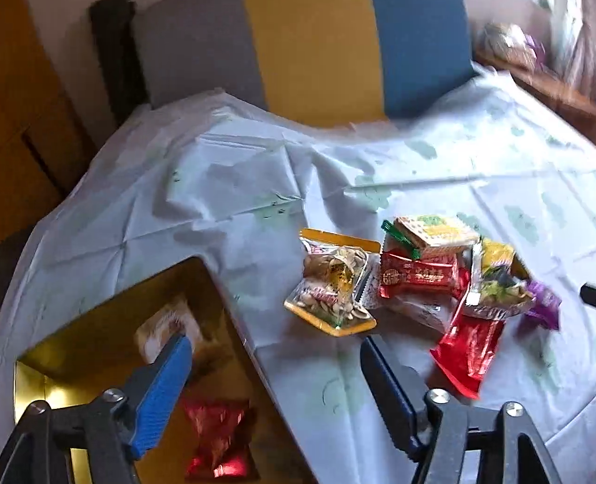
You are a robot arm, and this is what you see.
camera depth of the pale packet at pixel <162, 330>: 222 millimeters
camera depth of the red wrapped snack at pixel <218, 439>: 157 millimeters
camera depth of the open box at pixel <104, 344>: 244 millimeters
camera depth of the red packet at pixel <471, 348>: 190 millimeters
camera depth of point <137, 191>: 396 millimeters
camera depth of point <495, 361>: 194 millimeters
